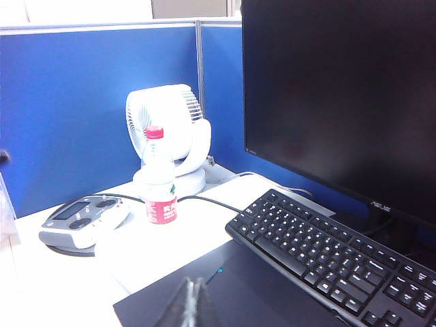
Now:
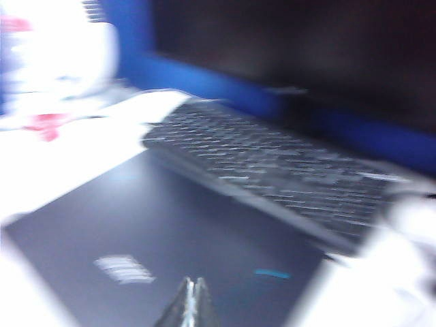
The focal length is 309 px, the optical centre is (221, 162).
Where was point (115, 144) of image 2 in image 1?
[203, 227]
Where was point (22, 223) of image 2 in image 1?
[127, 303]
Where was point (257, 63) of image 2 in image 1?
[342, 176]
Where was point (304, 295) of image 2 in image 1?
out of view
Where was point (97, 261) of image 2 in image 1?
out of view
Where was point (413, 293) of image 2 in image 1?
out of view
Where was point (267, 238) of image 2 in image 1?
out of view
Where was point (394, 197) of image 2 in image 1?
out of view
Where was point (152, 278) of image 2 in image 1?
out of view
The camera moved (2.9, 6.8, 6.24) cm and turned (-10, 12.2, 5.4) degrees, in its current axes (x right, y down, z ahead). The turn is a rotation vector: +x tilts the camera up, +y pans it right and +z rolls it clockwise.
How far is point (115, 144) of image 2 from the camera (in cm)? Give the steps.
In image 1: (203, 227)
Lens distortion: small
Corrected for the turn = (203, 227) rotated by (10, -12.2, -5.4) degrees = (140, 178)
Disparity in y = 178 - 144 = 34 px
Pixels from centre = 178 - 162 = 16 px
Depth = (focal length * move down - pixels from centre * move ahead) / disparity = (309 * 6.8 - 16 * 6.24) / 34 = (2101.2 - 99.84) / 34 = 2001.36 / 34 = 58.9 cm
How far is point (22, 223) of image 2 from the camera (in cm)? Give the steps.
In image 1: (127, 303)
Lens distortion: small
Corrected for the turn = (127, 303) rotated by (10, -12.2, -5.4) degrees = (70, 262)
Disparity in x = 70 - 22 = 48 px
Pixels from centre = 70 - 221 = -151 px
Depth = (focal length * move right - pixels from centre * move ahead) / disparity = (309 * 2.9 - (-151) * 6.24) / 48 = (896.1 - (-942.24)) / 48 = 1838.34 / 48 = 38.3 cm
